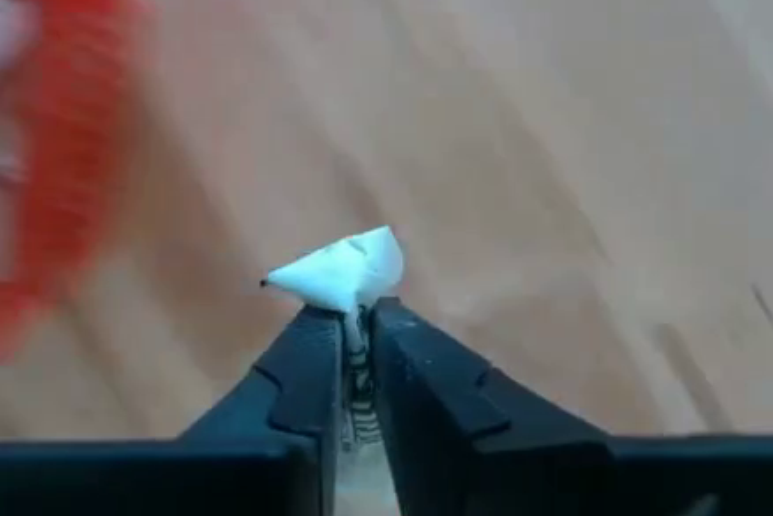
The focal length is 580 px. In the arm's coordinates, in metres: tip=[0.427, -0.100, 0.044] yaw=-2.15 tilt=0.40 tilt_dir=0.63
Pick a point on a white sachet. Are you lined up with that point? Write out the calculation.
White sachet: at (339, 269)
Going straight down, the gripper lands at: (411, 252)
Gap right in the image ~ -0.003 m
Gap up in the image ~ 0.010 m, after correcting for the viewing angle (in raw pixels, the point is below the landing spot)
Image right, in the arm's axes = (cos(yaw), sin(yaw)) = (cos(-2.15), sin(-2.15)) = (-0.547, -0.837)
Image up, in the arm's axes = (-sin(yaw), cos(yaw)) = (0.837, -0.547)
Move = gap right * image right + gap up * image up = -0.003 * (-0.547, -0.837) + 0.010 * (0.837, -0.547) = (0.010, -0.003) m
Target = tip + move = (0.427, -0.100) + (0.010, -0.003) = (0.437, -0.103) m
Length of the move = sqrt(0.010**2 + (-0.003)**2) = 0.010 m
Lined up (within 0.02 m)? 0.010 < 0.02, so yes
